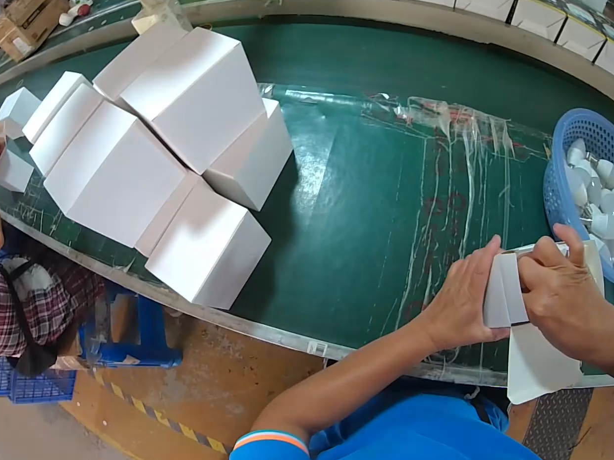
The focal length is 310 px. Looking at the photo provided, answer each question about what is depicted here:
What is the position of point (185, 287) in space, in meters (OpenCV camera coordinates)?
(-0.128, 0.062, 0.301)

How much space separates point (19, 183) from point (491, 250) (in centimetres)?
96.5

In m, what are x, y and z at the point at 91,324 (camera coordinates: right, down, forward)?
(-0.651, 0.303, 0.730)

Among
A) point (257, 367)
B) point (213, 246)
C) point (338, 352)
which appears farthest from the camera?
point (257, 367)

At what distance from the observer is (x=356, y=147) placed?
0.455 metres

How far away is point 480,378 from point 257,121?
1.487ft

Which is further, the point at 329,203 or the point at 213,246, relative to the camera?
the point at 329,203

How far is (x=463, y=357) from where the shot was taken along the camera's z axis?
1.140ft

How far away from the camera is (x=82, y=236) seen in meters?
0.483

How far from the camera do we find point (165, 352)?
1.078 metres

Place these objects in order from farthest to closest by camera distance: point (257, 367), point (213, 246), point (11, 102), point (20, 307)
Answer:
point (257, 367), point (11, 102), point (20, 307), point (213, 246)

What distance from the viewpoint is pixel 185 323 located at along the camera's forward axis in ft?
3.946

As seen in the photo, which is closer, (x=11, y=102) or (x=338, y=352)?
(x=338, y=352)

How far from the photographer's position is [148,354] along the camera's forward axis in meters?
0.990

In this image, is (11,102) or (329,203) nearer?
(329,203)

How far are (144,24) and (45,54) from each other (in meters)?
1.078

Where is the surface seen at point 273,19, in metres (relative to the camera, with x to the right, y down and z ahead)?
(-0.072, -0.534, 0.636)

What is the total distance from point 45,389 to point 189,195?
1651mm

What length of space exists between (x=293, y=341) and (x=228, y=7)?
74.0 centimetres

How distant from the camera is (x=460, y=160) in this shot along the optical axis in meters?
0.432

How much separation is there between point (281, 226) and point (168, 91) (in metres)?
0.246

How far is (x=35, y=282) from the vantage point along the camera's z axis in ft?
1.774

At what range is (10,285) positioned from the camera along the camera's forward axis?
1.553ft
